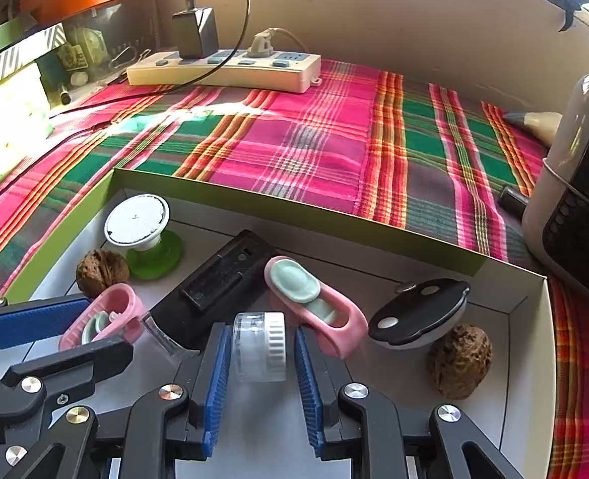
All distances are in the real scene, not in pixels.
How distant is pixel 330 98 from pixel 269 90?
2.58 inches

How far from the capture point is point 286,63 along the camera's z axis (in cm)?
29.1

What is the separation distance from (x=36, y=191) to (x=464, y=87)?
56.0 centimetres

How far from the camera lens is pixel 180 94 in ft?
1.025

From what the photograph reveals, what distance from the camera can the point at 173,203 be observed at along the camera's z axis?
0.532 feet

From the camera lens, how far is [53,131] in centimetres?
27.6

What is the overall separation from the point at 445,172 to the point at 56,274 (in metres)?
0.269

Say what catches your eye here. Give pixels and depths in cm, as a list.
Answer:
- plaid cloth (312, 143): 23.2 cm
- black oval case (418, 312): 11.3 cm
- white ribbed cap (260, 345): 10.3 cm
- power strip (226, 72): 30.8 cm

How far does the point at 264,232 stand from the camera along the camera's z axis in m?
0.155

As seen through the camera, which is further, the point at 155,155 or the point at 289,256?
the point at 155,155

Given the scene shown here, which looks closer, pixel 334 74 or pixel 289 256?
pixel 289 256

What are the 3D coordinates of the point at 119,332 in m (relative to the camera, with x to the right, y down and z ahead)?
(-0.075, 0.040, 0.114)

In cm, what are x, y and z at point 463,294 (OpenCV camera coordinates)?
(6.8, 2.1, 11.0)

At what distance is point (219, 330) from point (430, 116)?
0.298 m

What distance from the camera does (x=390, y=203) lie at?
7.59 inches

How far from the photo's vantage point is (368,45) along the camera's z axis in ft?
1.324

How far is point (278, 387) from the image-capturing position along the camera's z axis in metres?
0.118

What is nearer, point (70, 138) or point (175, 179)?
point (175, 179)
